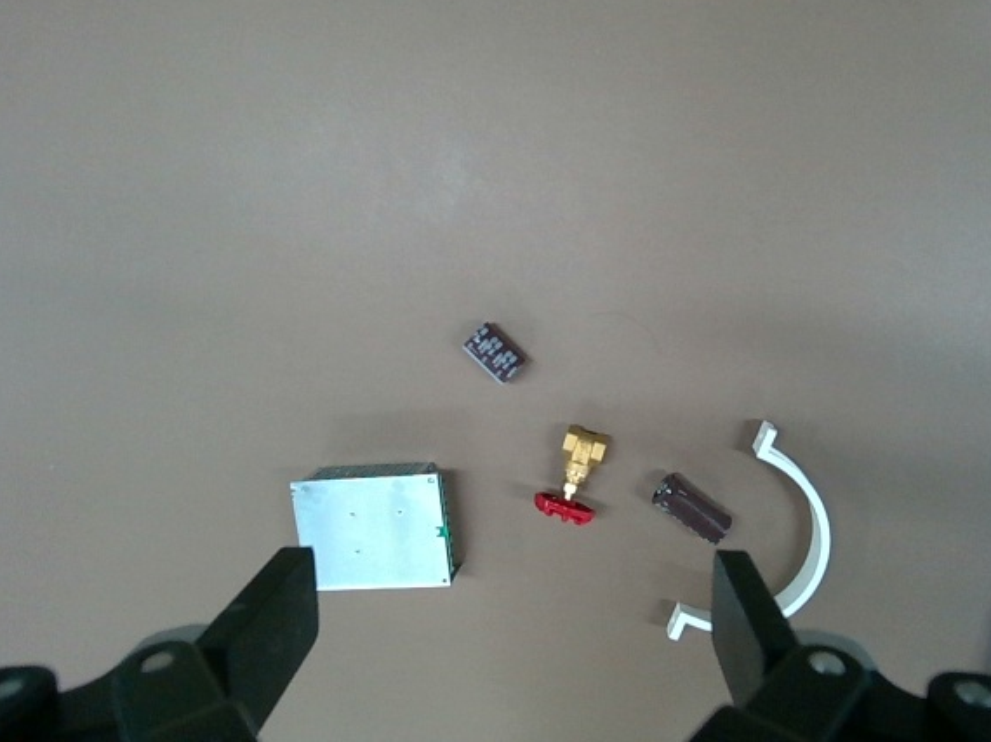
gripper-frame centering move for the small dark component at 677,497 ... 0.108 meters right, then 0.107 meters down
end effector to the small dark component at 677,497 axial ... 0.378 meters
